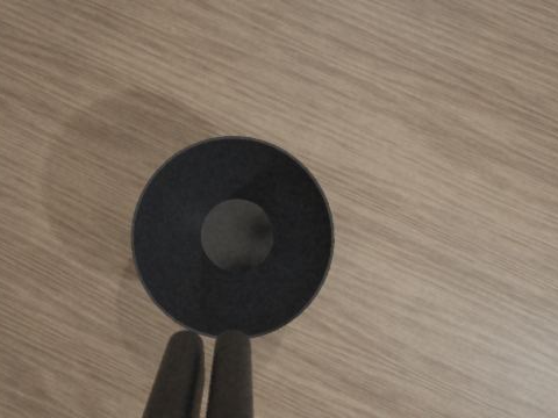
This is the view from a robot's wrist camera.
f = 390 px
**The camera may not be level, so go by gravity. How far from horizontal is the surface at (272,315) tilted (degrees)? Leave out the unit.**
66

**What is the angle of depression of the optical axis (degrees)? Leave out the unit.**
86

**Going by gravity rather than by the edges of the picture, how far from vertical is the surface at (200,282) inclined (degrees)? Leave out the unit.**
40

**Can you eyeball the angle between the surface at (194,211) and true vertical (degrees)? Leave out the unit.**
44

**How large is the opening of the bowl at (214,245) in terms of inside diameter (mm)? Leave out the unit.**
113

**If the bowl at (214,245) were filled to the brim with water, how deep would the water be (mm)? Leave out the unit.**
48

